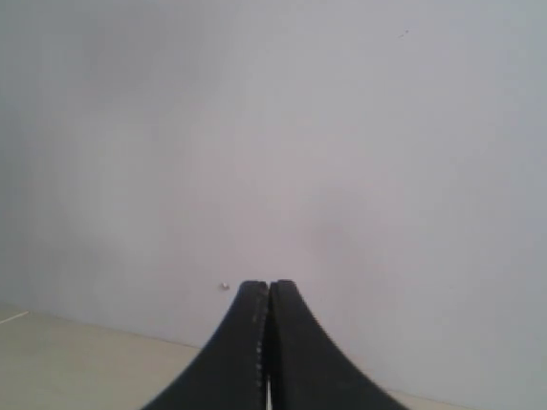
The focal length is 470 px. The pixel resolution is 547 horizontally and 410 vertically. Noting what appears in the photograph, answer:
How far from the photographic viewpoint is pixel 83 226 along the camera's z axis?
962mm

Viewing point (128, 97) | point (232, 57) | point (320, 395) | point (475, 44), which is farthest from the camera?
point (128, 97)

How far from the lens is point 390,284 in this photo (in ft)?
2.296

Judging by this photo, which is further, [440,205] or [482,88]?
[440,205]

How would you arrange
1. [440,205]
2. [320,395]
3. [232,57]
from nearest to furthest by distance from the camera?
1. [320,395]
2. [440,205]
3. [232,57]

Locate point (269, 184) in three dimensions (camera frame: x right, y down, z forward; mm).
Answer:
(-7, -32, 757)

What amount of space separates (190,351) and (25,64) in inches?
25.94

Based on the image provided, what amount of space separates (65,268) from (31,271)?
109 millimetres

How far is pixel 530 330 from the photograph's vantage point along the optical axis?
2.068 ft

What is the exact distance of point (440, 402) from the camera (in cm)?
70.8

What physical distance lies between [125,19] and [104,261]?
468mm

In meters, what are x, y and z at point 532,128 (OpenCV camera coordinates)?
(0.315, -0.094, 0.582)

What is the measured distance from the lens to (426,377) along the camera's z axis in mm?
705

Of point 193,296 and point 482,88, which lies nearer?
point 482,88

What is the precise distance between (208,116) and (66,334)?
50.0cm

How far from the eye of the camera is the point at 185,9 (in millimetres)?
758

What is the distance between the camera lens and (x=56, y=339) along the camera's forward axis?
2.888 feet

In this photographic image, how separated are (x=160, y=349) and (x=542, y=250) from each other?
62.0 cm

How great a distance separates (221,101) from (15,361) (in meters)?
0.551

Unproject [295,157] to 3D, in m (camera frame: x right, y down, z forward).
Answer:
(0.035, -0.074, 0.726)

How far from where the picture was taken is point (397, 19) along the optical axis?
625 millimetres

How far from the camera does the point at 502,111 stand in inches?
23.32

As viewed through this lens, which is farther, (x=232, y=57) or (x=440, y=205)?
(x=232, y=57)
